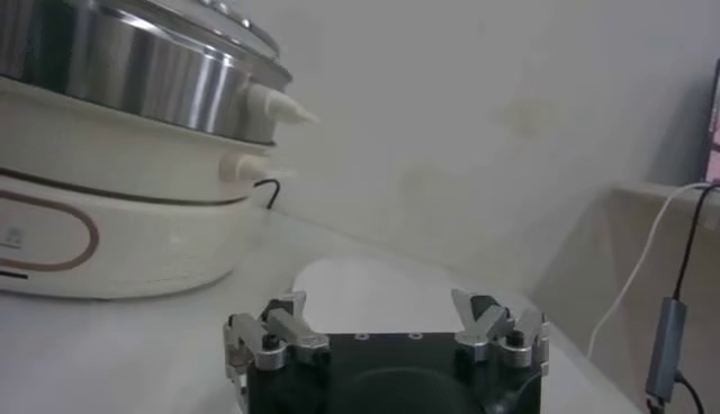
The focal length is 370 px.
Tell me which of the steamer @ (136, 79) and the spot at pixel (582, 362) sits nearer to the lens.
the steamer @ (136, 79)
How far is it from the spot at pixel (263, 232) over to the steamer @ (136, 79), in cm? Roughly is fine.
36 cm
Which is further off, the spot at pixel (261, 163) or the spot at pixel (552, 257)?
the spot at pixel (552, 257)
Which of these two is further from the camera: the spot at pixel (519, 286), the spot at pixel (59, 250)?
the spot at pixel (519, 286)
Say the depth of the spot at pixel (263, 232). Use cm. Roughly is fine.
58 cm
Is the spot at pixel (663, 81) less than 160 cm from the camera? Answer yes or no.
yes
